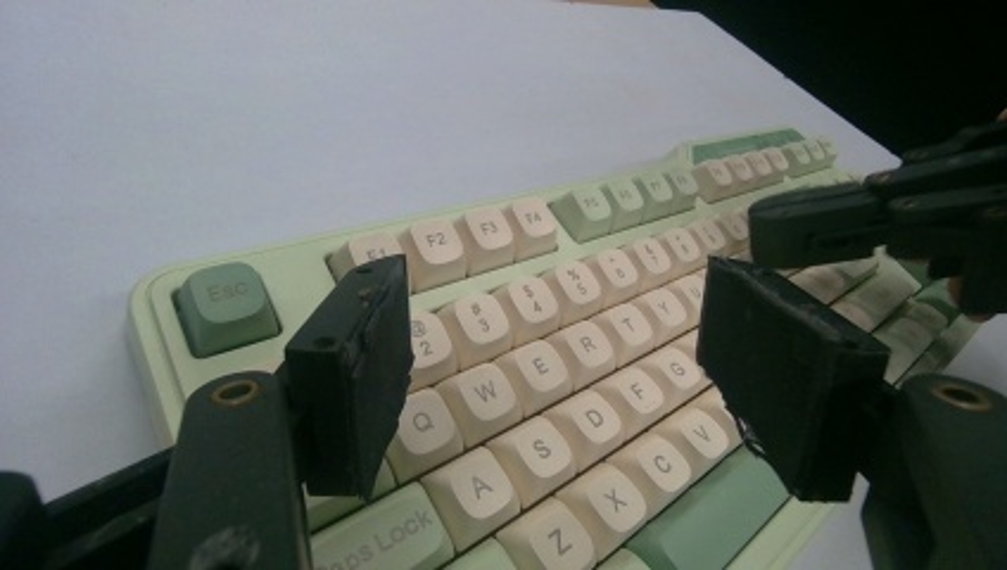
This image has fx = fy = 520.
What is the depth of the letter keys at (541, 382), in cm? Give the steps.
Physical size ≈ 1.7 cm
Edges: (525, 347), (551, 403)
Apparent size = √((551 − 525)² + (403 − 347)²) = 62 px
Depth = focal length × physical size / apparent size = 520 × 1.7 / 62 = 14.3 cm
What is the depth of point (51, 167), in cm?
17.0
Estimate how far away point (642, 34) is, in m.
0.445
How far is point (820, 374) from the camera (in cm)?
7.0
